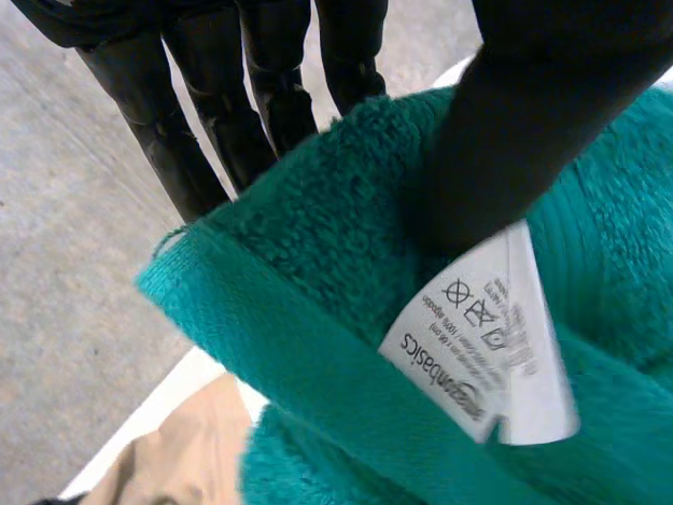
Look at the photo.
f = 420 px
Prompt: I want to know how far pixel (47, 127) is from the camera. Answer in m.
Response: 0.567 m

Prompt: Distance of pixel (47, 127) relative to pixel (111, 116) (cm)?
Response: 8.0 cm

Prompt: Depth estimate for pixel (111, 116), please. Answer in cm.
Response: 60.6 cm

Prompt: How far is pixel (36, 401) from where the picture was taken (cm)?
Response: 55.8 cm

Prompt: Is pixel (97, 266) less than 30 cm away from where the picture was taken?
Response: no

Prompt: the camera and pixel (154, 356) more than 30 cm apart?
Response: yes

